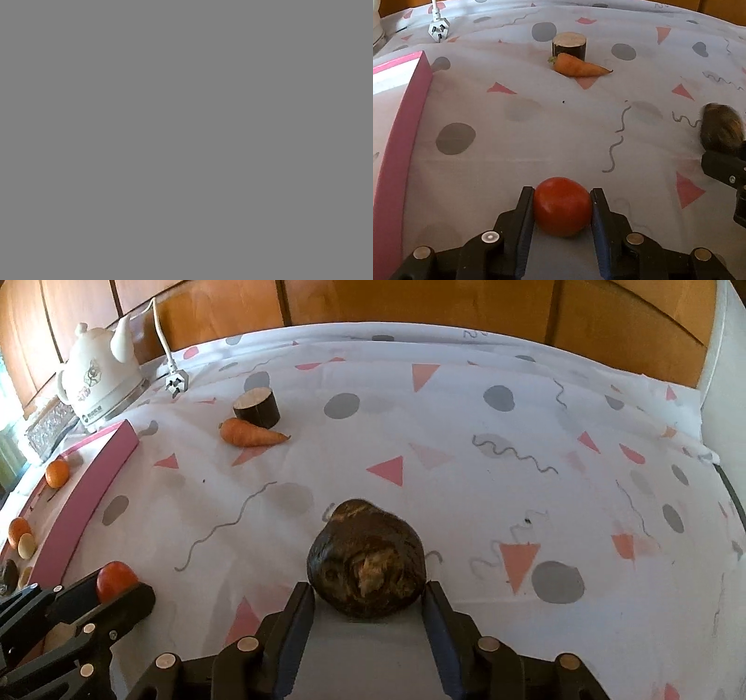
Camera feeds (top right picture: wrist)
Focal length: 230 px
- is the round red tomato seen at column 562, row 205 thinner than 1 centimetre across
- no
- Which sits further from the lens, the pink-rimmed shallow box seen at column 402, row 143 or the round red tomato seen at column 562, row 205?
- the pink-rimmed shallow box
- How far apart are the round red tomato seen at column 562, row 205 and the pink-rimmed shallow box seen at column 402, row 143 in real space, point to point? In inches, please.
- 4.3 inches
